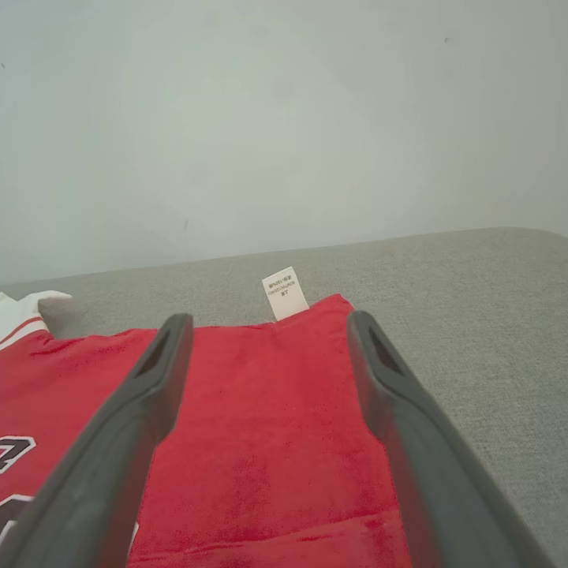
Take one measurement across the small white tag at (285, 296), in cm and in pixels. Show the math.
True span: about 3.1 cm
Opposite edges: (276, 273), (292, 314)
Span in the image = sqrt((292 - 276)^2 + (314 - 273)^2) = 44 px
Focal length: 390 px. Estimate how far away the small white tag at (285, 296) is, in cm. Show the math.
Depth = focal length * true span / span in the image = 390 * 3.1 / 44 = 27.5 cm
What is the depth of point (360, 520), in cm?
16.4
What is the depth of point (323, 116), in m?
0.526
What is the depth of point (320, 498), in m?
0.178
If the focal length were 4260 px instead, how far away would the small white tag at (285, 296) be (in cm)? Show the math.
Depth = focal length * true span / span in the image = 4260 * 3.1 / 44 = 300.1 cm
